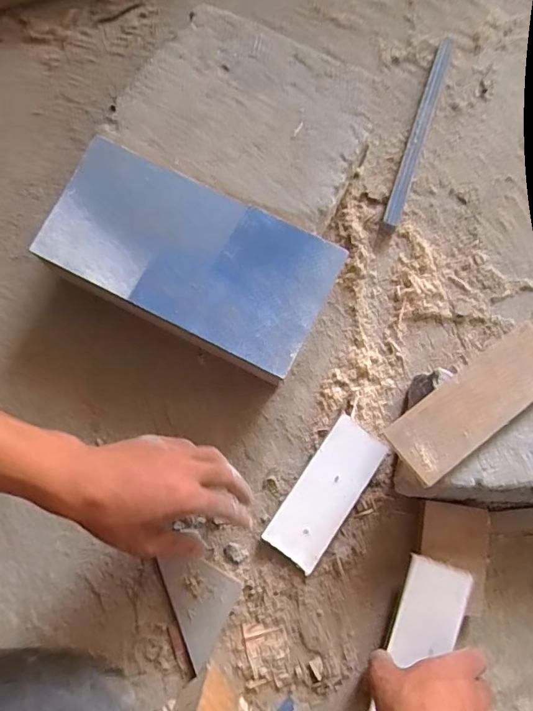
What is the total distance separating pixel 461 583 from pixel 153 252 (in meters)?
0.413

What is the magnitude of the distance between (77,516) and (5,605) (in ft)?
0.669

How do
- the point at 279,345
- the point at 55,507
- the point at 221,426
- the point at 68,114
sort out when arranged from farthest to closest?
the point at 68,114
the point at 221,426
the point at 279,345
the point at 55,507

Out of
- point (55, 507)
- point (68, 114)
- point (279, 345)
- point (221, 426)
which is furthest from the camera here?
point (68, 114)

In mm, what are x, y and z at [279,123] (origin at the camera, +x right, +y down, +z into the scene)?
(14, -236, 484)

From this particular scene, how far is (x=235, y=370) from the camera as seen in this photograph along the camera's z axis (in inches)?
19.64

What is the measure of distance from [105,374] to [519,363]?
40.1 centimetres

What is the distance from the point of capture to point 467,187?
55.2cm

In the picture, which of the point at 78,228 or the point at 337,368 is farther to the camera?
the point at 337,368

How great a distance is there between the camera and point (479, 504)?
0.463 m

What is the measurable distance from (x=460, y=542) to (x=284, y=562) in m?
0.171

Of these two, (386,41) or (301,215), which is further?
(386,41)

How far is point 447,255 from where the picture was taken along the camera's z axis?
0.533 metres

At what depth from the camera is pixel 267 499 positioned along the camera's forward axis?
0.475m

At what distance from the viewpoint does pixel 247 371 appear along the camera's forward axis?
1.634ft

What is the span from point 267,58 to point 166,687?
2.058ft

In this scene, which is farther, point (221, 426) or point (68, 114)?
point (68, 114)

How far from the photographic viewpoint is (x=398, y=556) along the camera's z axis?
465 millimetres

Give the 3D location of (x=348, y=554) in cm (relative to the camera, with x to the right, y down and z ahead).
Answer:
(8.0, 19.3, 46.0)

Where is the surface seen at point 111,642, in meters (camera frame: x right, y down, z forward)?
(-0.145, 0.267, 0.443)

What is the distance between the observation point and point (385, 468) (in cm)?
47.5

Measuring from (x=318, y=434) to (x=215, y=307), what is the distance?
16.8cm

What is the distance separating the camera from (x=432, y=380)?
44.3 cm
